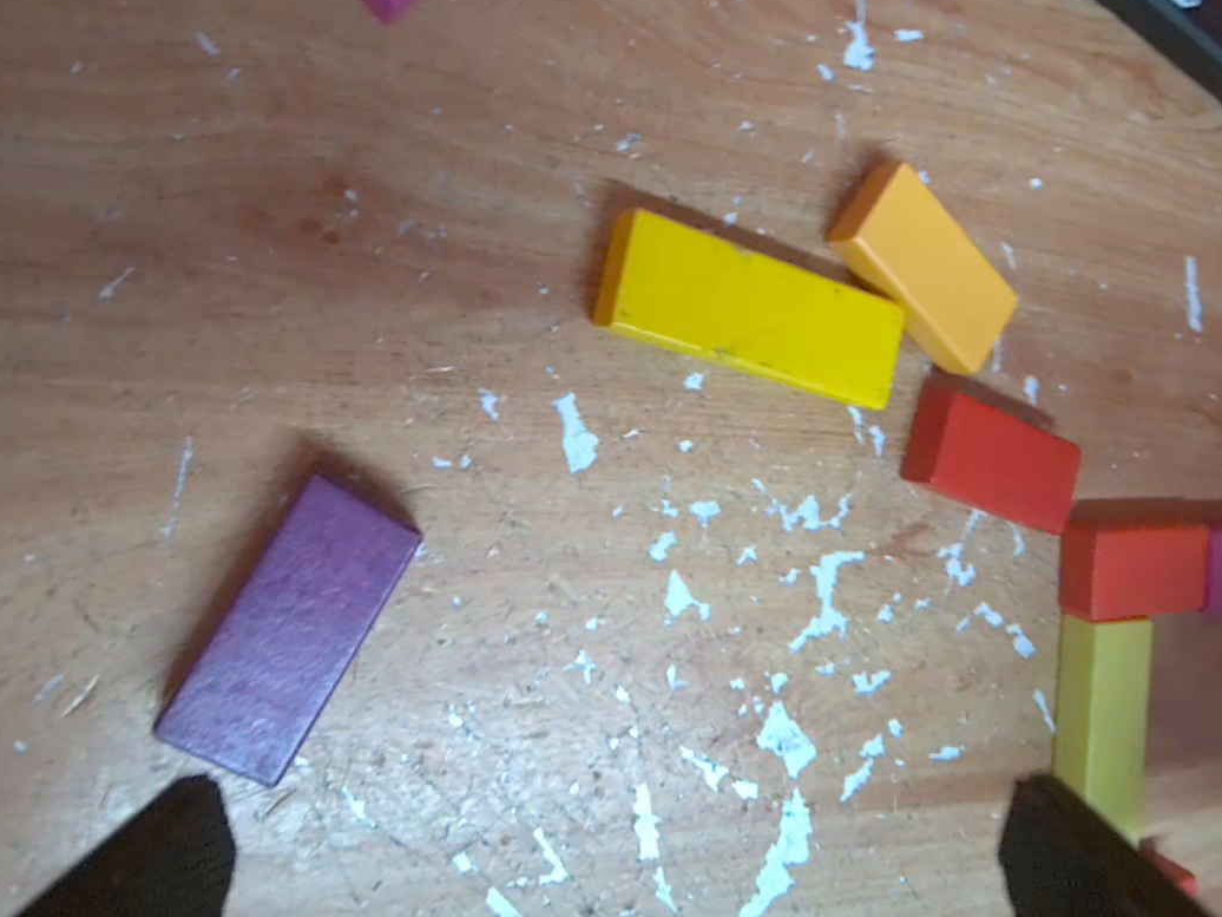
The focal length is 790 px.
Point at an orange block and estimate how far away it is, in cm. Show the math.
Position in the image: (1136, 568)
Opposite edges: (1134, 523), (1134, 617)
Size in the image = 617 - 523 = 94 px
Real size ≈ 3.1 cm
Depth = focal length · real size / size in the image = 790 · 3.1 / 94 = 26.1 cm
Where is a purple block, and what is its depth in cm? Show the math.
Position in the image: (240, 715)
Opposite edges: (234, 602), (345, 669)
Size in the image = √((345 - 234)² + (669 - 602)²) = 130 px
Real size ≈ 2.7 cm
Depth = focal length · real size / size in the image = 790 · 2.7 / 130 = 16.4 cm
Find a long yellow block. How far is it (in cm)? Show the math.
Position in the image: (1105, 650)
Opposite edges: (1057, 725), (1146, 730)
Size in the image = √((1146 - 1057)² + (730 - 725)²) = 89 px
Real size ≈ 3.1 cm
Depth = focal length · real size / size in the image = 790 · 3.1 / 89 = 27.5 cm
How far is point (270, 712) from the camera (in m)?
0.170
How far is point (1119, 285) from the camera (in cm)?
28.7
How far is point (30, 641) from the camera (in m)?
0.165
